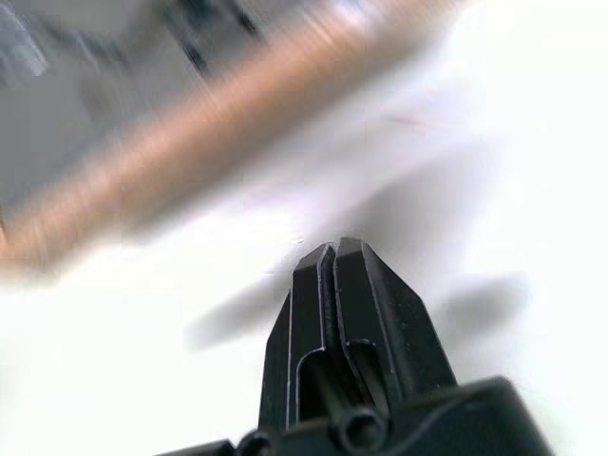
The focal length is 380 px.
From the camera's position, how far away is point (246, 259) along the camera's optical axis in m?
0.13

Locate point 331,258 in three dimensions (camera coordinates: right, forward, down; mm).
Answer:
(8, 89, 7)

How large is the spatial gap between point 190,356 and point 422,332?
0.10 metres

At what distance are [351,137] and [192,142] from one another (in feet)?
0.18

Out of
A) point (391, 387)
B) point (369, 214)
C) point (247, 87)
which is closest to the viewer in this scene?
point (391, 387)

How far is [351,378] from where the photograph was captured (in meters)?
0.07

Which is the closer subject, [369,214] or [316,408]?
[316,408]

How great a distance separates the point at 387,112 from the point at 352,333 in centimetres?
9.0

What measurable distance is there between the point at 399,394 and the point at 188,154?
0.245 feet

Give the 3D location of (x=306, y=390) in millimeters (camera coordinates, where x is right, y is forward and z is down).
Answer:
(1, 63, 28)

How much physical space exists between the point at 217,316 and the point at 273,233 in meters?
0.04

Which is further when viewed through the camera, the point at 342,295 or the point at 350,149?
the point at 350,149

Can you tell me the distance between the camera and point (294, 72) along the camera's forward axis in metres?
0.09

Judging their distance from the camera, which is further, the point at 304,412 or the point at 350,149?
the point at 350,149

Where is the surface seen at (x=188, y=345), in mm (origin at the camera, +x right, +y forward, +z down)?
(-39, 133, 42)

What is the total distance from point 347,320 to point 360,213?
6.5 cm

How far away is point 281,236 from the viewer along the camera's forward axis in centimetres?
12.5

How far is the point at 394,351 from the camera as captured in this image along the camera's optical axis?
61 millimetres

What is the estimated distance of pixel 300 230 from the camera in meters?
0.12

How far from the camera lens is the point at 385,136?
0.422 ft

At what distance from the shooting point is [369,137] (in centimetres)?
12.7

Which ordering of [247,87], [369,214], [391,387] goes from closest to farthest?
1. [391,387]
2. [247,87]
3. [369,214]

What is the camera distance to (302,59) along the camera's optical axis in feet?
0.31
